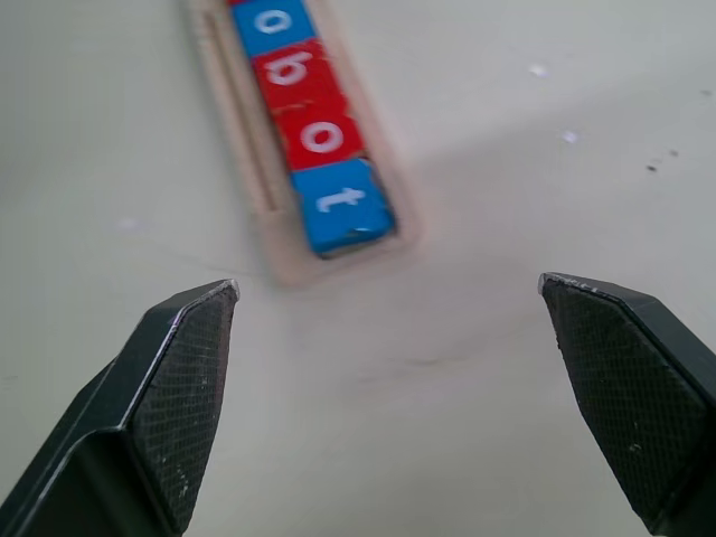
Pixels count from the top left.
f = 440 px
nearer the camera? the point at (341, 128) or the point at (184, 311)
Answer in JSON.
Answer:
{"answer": "point at (184, 311)"}
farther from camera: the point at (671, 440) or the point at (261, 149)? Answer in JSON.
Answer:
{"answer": "point at (261, 149)"}
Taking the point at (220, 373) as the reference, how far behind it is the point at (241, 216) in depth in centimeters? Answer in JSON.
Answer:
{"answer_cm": 8.6}
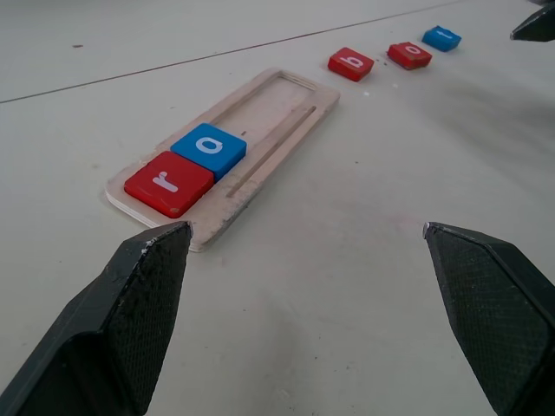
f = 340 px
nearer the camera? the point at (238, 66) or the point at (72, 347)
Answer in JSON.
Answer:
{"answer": "point at (72, 347)"}
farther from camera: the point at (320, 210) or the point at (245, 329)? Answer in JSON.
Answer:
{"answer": "point at (320, 210)"}
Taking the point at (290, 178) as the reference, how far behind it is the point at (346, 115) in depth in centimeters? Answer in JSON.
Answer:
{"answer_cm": 4.8}
